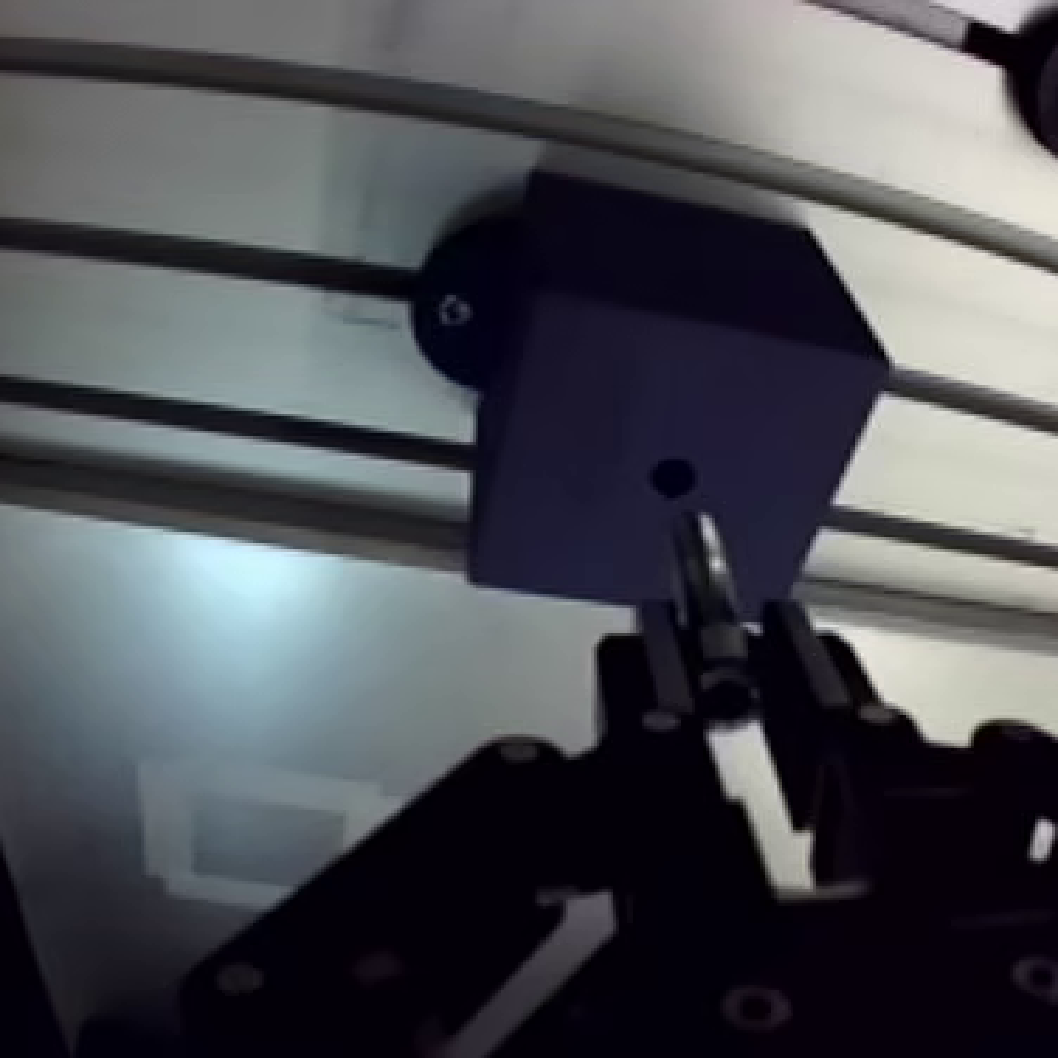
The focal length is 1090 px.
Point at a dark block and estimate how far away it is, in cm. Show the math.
Position in the image: (696, 353)
Edges: (496, 375), (851, 450)
Span in pixels = sqrt((851 - 496)**2 + (450 - 375)**2) = 363 px
Actual span ~ 7.6 cm
Distance from the camera = focal length * actual span / span in pixels = 1090 * 7.6 / 363 = 22.8 cm
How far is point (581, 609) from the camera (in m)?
0.332
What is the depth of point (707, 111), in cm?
24.5
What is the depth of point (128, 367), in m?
0.285
